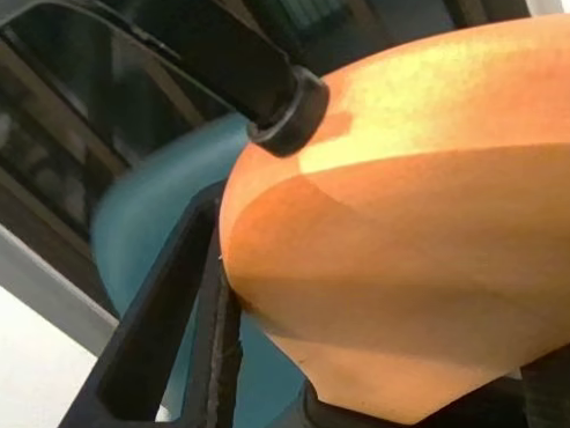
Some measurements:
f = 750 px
The depth at the point at (29, 211) is 107.2 centimetres.
The depth at the point at (39, 95) is 93.8 centimetres.
The depth at the point at (133, 266) is 99.3 centimetres.
The depth at the point at (171, 108) is 99.8 centimetres.
